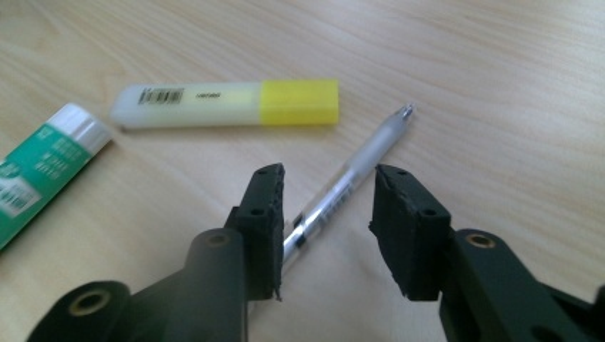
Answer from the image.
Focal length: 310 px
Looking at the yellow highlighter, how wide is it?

2.3 centimetres.

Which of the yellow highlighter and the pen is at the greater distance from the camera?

The yellow highlighter.

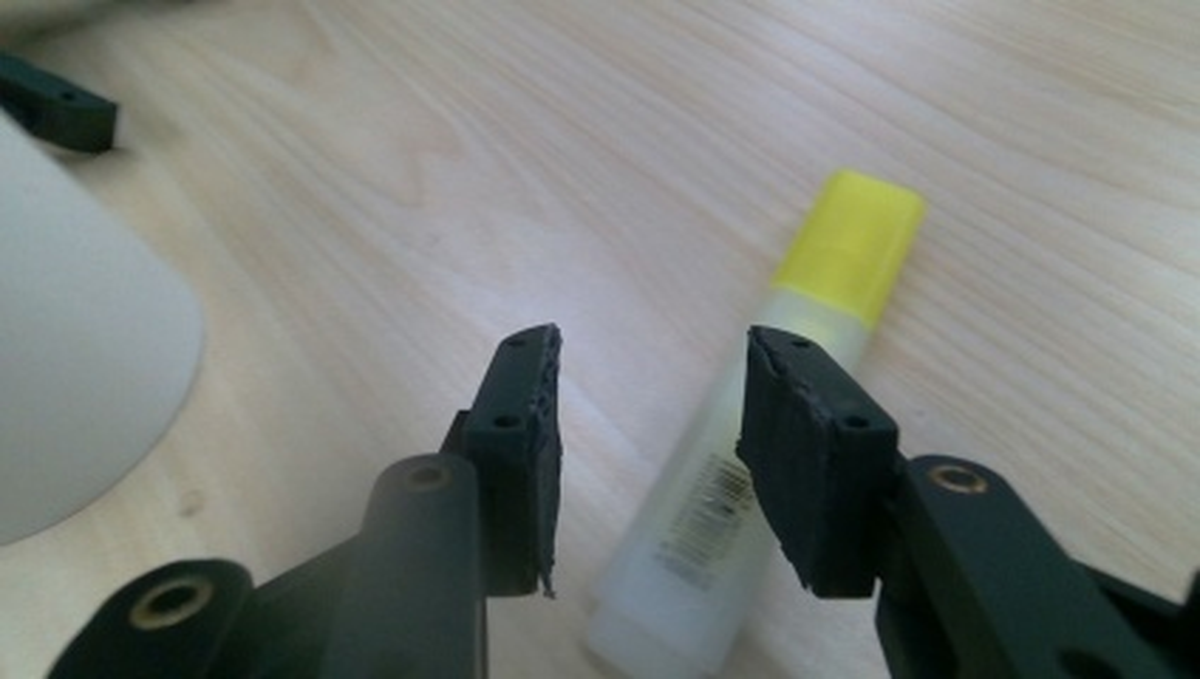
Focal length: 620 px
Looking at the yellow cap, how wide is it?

2.3 centimetres.

